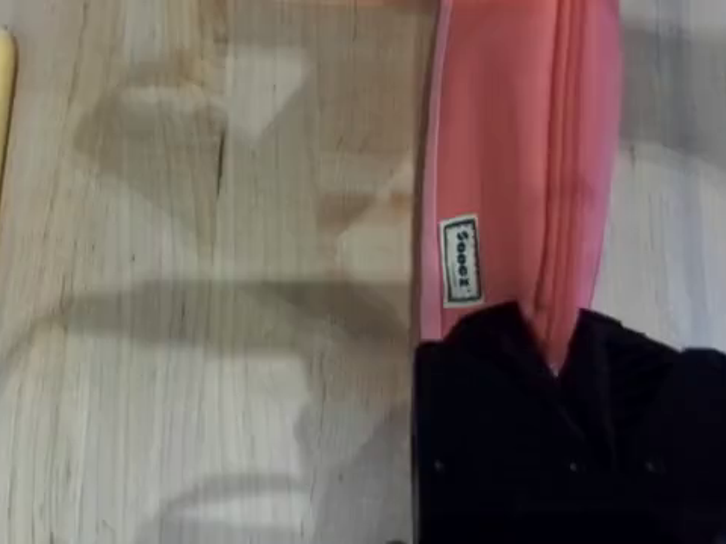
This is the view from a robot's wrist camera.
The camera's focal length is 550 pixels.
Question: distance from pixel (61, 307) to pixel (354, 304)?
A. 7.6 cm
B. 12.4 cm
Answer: B

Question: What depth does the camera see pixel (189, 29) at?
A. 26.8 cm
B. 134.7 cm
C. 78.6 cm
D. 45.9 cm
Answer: A

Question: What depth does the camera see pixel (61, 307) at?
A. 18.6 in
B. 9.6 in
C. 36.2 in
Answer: B

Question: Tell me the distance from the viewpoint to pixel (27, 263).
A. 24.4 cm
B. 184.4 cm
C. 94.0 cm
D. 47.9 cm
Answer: A

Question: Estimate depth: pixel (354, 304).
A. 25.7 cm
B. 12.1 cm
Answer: A

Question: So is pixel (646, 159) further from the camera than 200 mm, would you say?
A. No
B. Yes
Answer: B

